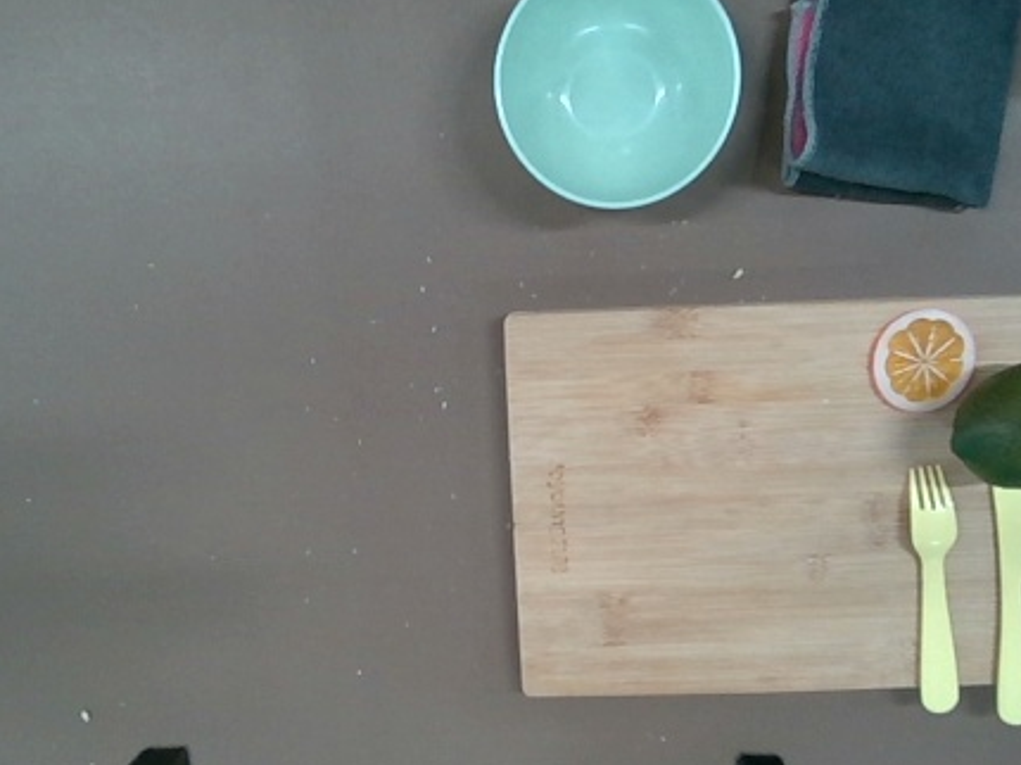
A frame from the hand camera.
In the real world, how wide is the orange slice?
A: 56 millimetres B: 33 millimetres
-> A
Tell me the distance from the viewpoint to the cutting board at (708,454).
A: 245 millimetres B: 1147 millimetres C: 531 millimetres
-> C
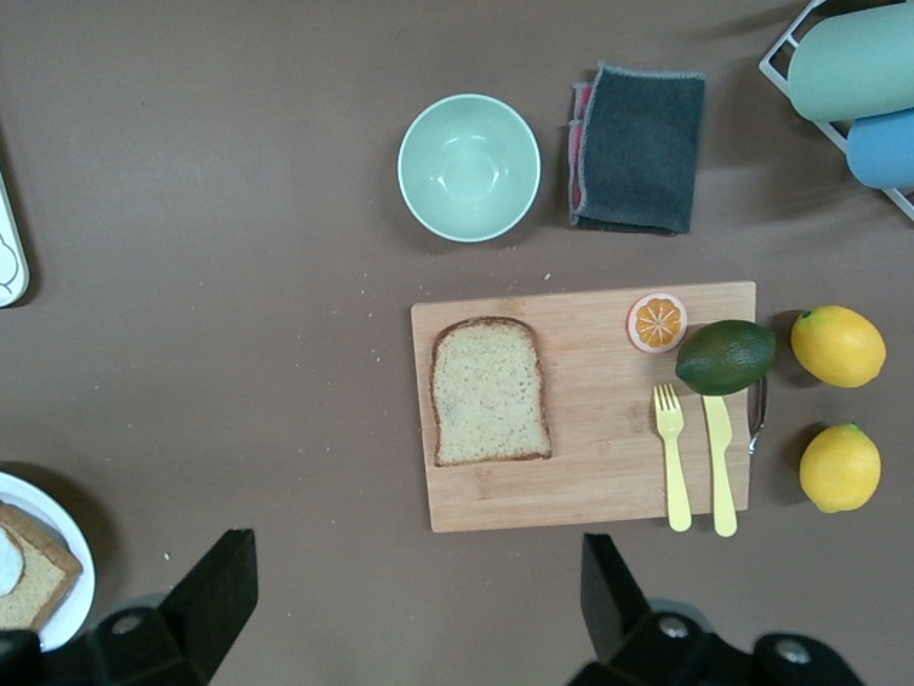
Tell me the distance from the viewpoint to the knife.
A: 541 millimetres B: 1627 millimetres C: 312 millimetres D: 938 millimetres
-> A
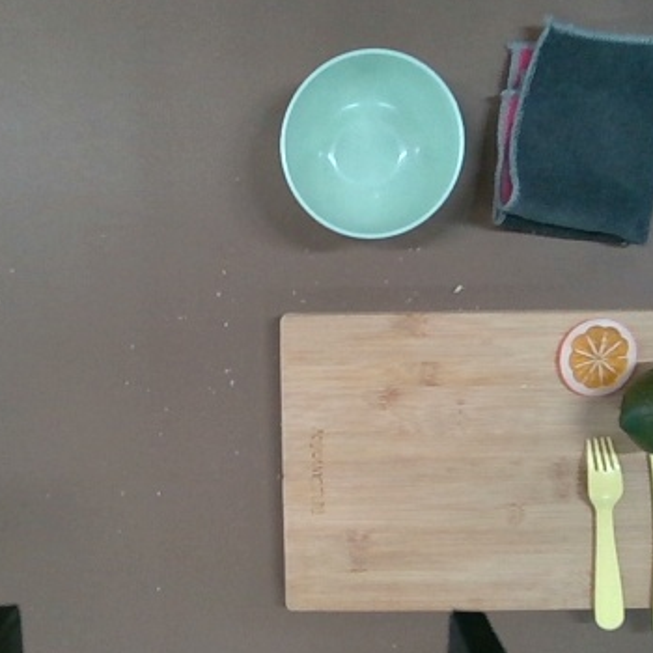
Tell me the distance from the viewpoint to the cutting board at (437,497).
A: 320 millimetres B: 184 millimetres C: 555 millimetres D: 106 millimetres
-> C
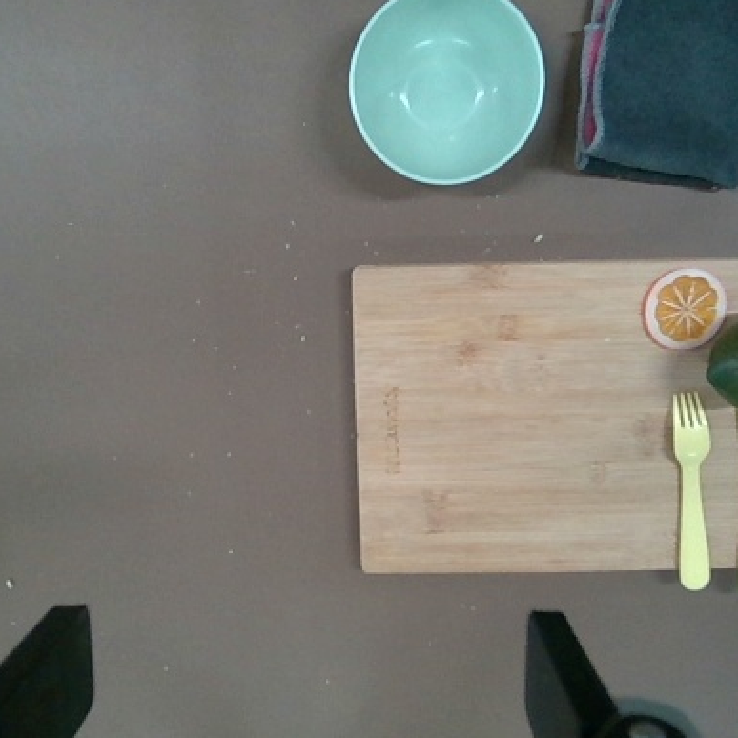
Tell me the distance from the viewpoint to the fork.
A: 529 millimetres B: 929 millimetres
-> A
